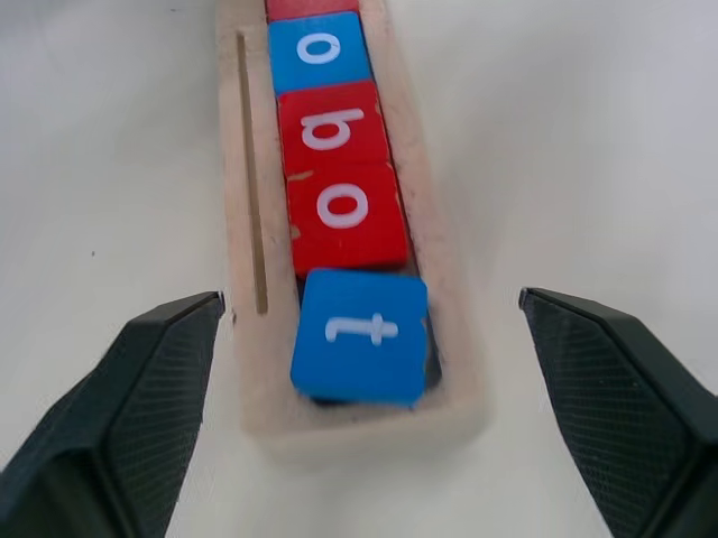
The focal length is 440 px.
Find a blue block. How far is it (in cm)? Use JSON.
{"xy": [360, 348], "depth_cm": 9.7}
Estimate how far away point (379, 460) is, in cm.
11.3
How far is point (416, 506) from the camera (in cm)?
11.1
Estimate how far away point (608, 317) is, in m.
0.07
